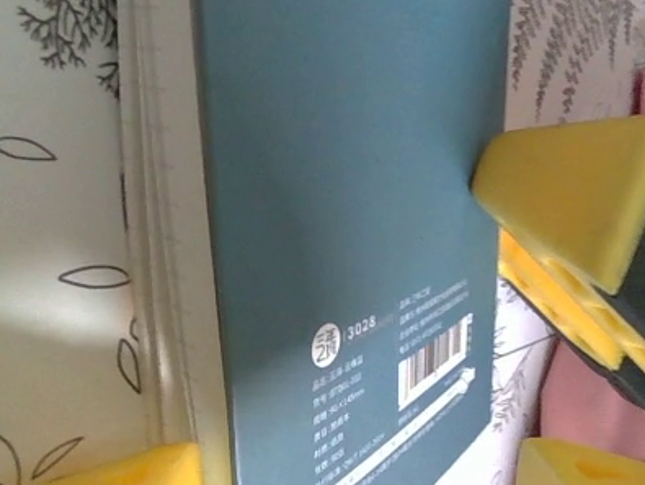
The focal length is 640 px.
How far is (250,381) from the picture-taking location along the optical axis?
0.09 metres

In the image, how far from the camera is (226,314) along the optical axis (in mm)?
85

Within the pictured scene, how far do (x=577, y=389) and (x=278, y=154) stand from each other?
0.588 feet

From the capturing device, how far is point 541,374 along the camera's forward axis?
0.22m

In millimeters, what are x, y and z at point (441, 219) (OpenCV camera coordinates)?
(24, -5, 125)

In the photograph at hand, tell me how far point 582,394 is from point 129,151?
0.621 ft

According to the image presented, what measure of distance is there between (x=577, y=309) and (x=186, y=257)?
0.10 m

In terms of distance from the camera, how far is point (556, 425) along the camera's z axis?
215 mm

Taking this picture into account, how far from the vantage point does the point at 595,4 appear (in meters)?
0.21

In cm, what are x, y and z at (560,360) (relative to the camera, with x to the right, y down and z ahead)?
(8.5, 4.2, 22.3)

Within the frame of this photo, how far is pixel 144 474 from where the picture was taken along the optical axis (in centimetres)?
8.2

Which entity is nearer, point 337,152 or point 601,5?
point 337,152

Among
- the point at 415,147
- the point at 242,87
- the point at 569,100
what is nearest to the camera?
the point at 242,87

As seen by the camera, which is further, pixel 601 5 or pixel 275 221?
pixel 601 5

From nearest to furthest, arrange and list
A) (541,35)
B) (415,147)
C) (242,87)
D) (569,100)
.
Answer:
1. (242,87)
2. (415,147)
3. (541,35)
4. (569,100)

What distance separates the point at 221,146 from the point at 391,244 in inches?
1.70

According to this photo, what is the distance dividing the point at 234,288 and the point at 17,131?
0.03 metres

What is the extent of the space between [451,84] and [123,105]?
0.201 feet

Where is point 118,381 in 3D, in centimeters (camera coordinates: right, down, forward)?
(-3.0, 2.1, 9.6)

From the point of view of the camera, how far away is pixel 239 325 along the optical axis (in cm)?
8.6

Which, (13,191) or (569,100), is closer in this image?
(13,191)

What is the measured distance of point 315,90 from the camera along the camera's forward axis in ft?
0.29

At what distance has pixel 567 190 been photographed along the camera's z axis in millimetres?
116
